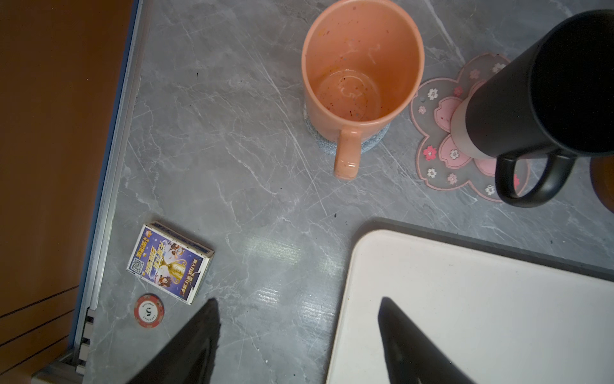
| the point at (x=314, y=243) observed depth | 26.0 centimeters. |
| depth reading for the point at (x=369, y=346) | 25.1 centimeters. |
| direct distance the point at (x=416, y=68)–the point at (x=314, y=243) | 18.9 centimeters. |
